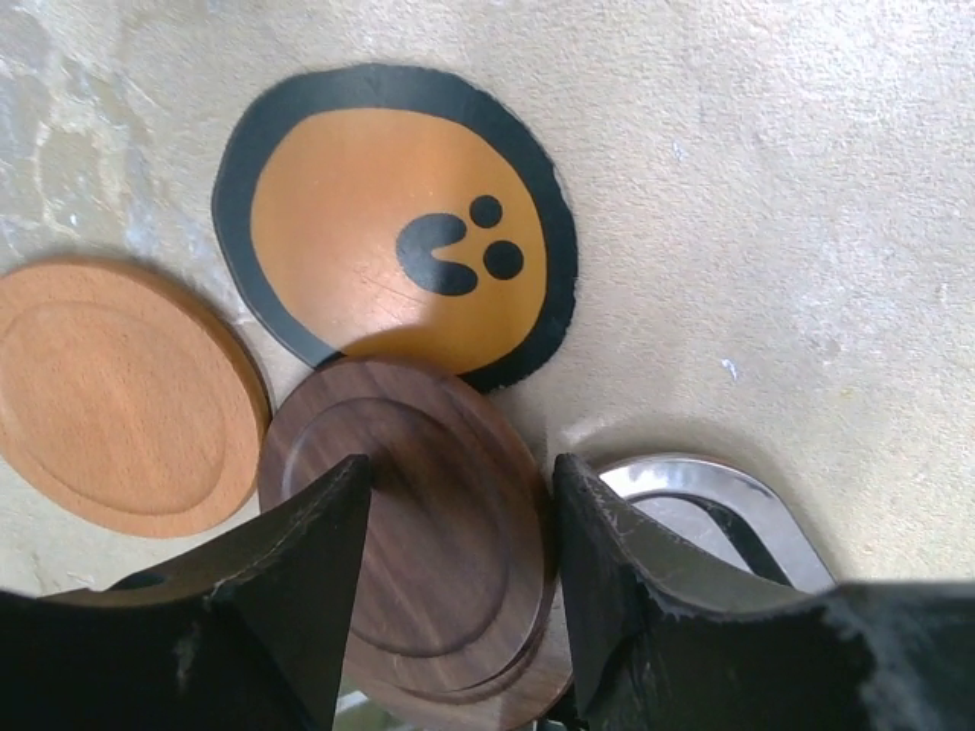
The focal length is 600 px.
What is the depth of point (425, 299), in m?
0.151
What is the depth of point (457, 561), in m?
0.151
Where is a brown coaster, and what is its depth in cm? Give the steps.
Pixel: (454, 594)
Opposite edges: (335, 364), (507, 694)
Span in the image = √((507 − 335)² + (694 − 364)²) = 372 px
Physical span ≈ 10.2 cm
Depth = focal length × physical span ÷ span in the image = 600 × 10.2 ÷ 372 = 16.5 cm
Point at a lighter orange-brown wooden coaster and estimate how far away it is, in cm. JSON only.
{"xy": [133, 402], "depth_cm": 16.7}
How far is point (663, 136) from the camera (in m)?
0.130
